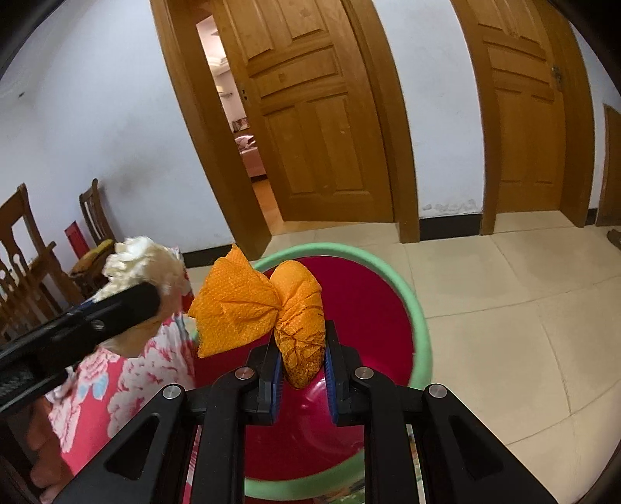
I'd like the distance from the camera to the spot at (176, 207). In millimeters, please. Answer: 1287 millimeters
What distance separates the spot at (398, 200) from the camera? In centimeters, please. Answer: 108.6 centimeters
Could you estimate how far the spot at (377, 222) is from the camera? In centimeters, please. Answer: 137.4 centimeters
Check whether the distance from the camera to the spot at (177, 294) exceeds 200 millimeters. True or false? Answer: False
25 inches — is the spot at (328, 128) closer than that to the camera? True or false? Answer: False
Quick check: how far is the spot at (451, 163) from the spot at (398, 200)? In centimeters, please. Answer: 33.7 centimeters
